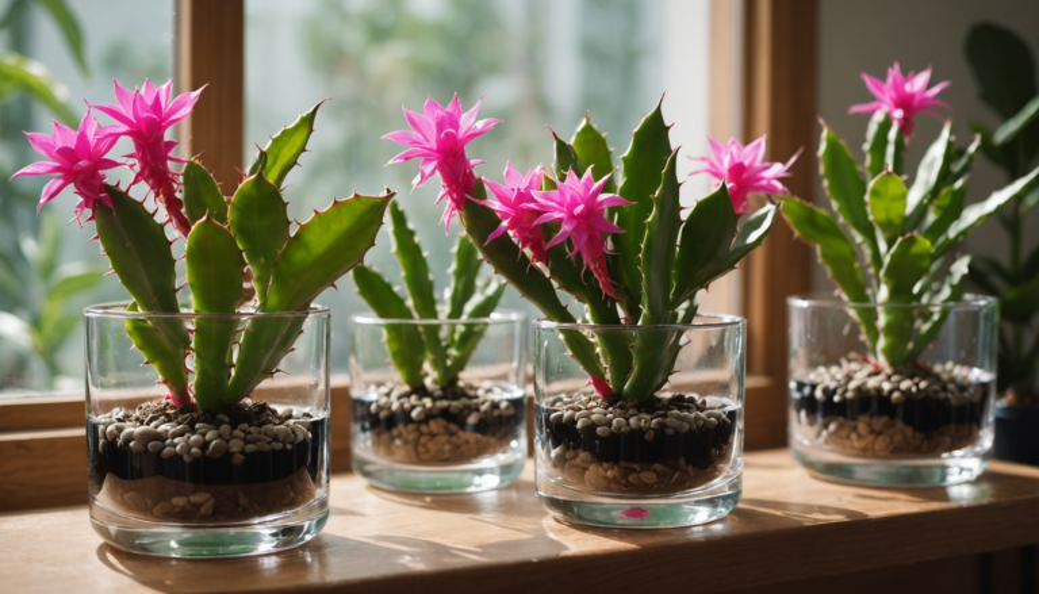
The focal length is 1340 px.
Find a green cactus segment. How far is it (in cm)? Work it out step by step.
Position in the image: (658, 288)
Edge pixels: (644, 397), (671, 153)
Apparent size = √((671 − 644)² + (397 − 153)²) = 245 px
Real size ≈ 12.6 cm
Depth = focal length × real size ÷ apparent size = 1340 × 12.6 ÷ 245 = 68.9 cm
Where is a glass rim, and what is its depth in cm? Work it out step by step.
Position in the image: (191, 314)
Edge pixels: (83, 311), (326, 314)
Apparent size = √((326 − 83)² + (314 − 311)²) = 243 px
Real size ≈ 12.1 cm
Depth = focal length × real size ÷ apparent size = 1340 × 12.1 ÷ 243 = 66.7 cm
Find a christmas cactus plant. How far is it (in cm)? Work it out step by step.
Position in the image: (593, 221)
Edge pixels: (387, 137), (723, 275)
Apparent size = √((723 − 387)² + (275 − 137)²) = 363 px
Real size ≈ 18.8 cm
Depth = focal length × real size ÷ apparent size = 1340 × 18.8 ÷ 363 = 69.4 cm
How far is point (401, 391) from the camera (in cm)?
79.9
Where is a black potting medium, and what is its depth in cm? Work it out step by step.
Position in the image: (206, 464)
Edge pixels: (89, 464), (319, 459)
Apparent size = √((319 − 89)² + (464 − 459)²) = 230 px
Real size ≈ 11.0 cm
Depth = focal length × real size ÷ apparent size = 1340 × 11.0 ÷ 230 = 64.1 cm
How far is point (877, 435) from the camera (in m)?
0.80
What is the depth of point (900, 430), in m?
0.80
